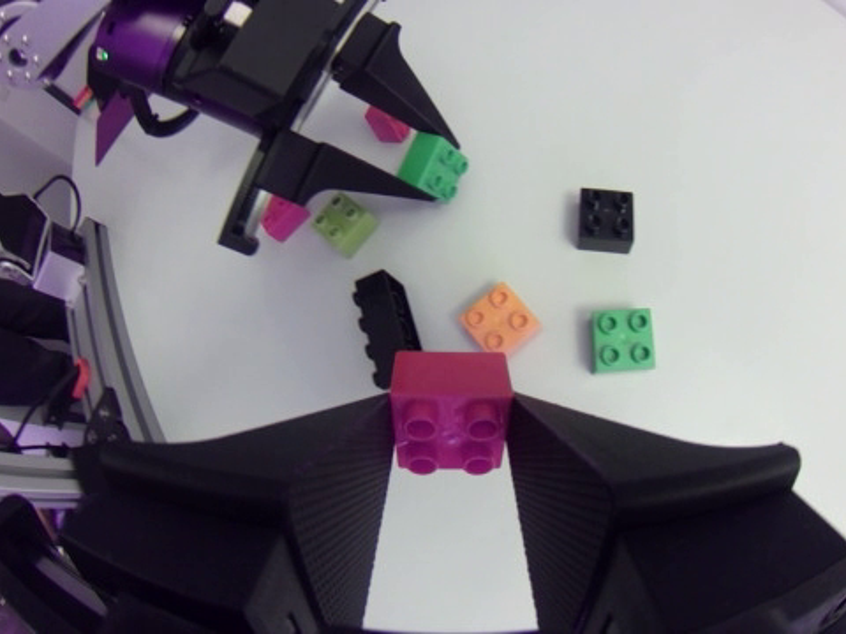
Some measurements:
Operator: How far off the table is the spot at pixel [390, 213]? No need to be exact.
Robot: 0 millimetres
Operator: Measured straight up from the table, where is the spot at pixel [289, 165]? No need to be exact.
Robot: 104 millimetres
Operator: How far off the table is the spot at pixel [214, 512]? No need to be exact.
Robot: 186 millimetres
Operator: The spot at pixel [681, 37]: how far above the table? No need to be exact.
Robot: 0 millimetres
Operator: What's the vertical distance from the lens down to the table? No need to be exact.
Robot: 220 millimetres
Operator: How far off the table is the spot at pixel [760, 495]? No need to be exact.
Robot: 168 millimetres
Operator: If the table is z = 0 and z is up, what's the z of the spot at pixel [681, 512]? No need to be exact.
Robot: 170 millimetres
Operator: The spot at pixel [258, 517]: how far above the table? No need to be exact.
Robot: 185 millimetres
